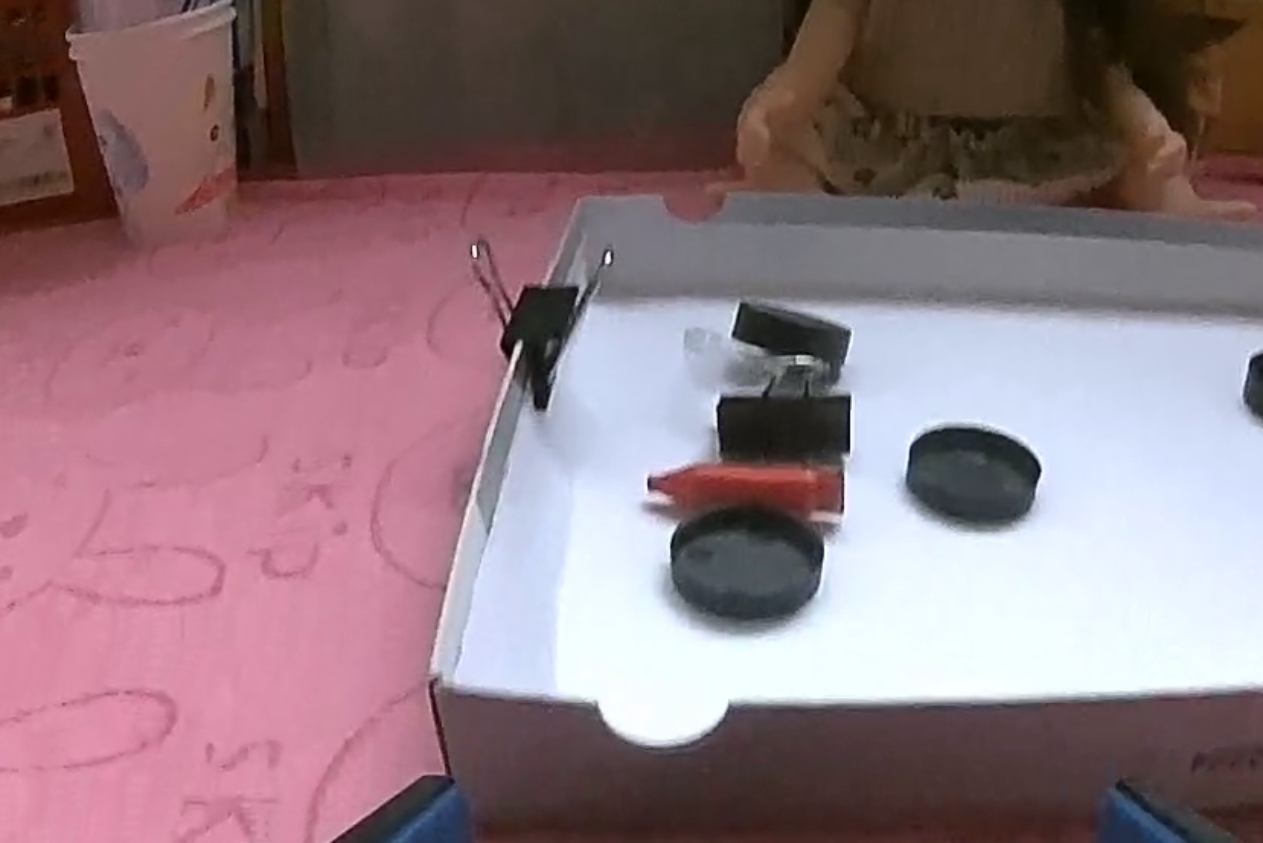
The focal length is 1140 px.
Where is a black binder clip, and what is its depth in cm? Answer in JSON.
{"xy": [540, 323], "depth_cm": 28.2}
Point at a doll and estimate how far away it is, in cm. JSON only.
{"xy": [997, 41], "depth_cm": 43.2}
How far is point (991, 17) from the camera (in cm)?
42.7
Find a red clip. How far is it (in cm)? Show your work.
Position in the image: (802, 488)
Edges: (648, 484), (844, 493)
Apparent size = √((844 − 648)² + (493 − 484)²) = 196 px
True size ≈ 4.7 cm
Distance from the camera = focal length × true size ÷ apparent size = 1140 × 4.7 ÷ 196 = 27.3 cm
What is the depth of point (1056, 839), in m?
0.199
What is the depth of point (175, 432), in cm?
30.2
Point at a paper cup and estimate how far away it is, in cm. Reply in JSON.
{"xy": [159, 83], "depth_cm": 39.0}
